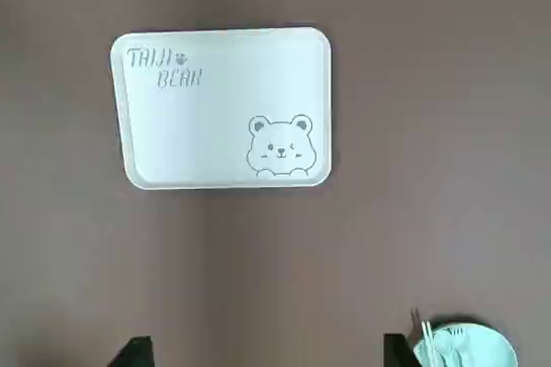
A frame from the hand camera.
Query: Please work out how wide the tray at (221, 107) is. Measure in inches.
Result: 12.2 inches
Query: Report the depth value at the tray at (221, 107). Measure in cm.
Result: 56.5 centimeters
